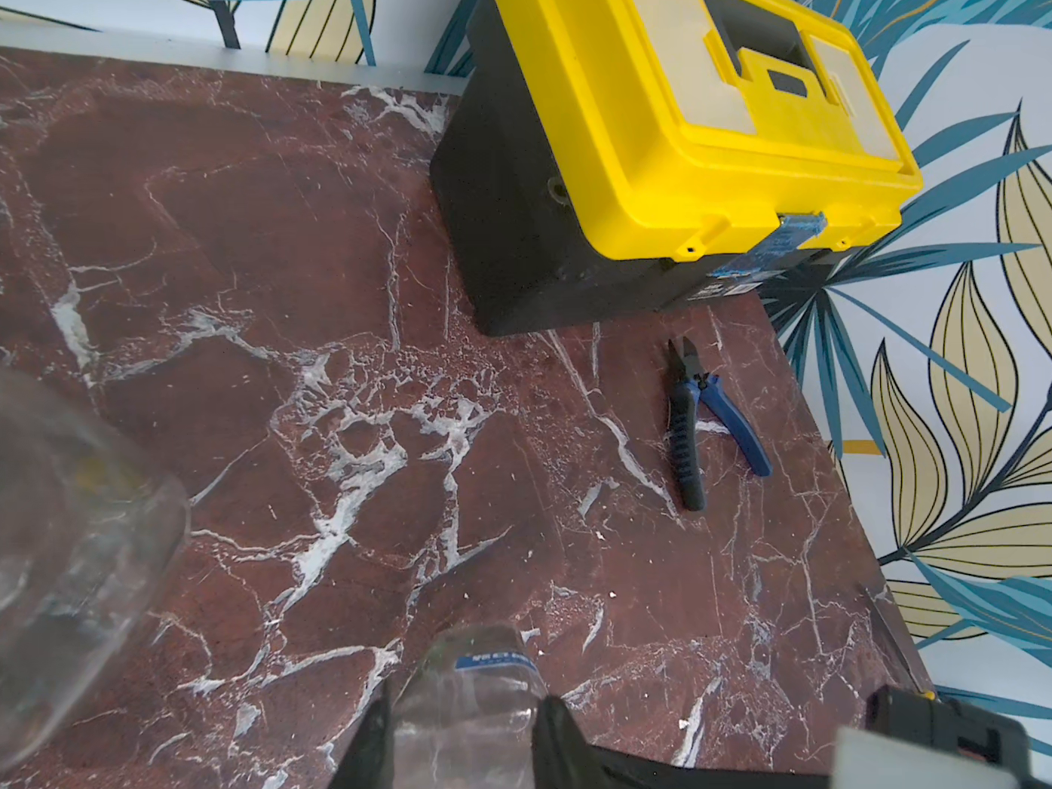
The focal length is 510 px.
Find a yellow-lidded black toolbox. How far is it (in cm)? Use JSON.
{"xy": [682, 137], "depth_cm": 23.8}
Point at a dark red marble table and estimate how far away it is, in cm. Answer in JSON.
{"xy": [253, 296], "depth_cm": 30.8}
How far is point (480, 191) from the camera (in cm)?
34.0
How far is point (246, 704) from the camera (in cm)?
24.9
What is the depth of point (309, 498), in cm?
29.0
